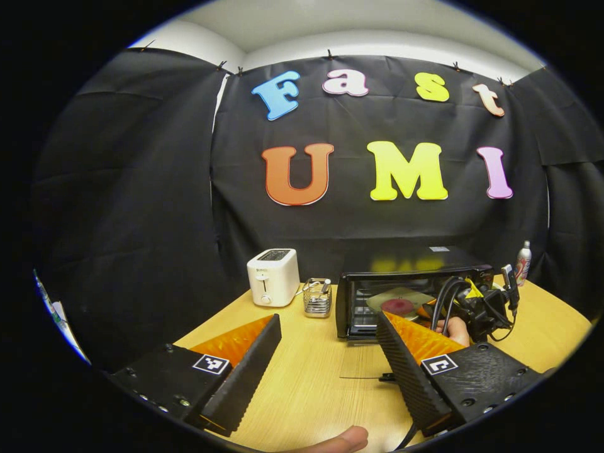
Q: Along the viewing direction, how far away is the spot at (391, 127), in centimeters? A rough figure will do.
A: 72 centimeters
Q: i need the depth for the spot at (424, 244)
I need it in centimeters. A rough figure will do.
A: 69 centimeters
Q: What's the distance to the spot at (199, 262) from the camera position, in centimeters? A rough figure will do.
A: 76 centimeters
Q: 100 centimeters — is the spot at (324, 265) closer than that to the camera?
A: yep
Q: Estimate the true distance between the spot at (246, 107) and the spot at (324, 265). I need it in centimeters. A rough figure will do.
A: 92 centimeters
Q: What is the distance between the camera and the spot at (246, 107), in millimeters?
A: 801 millimeters
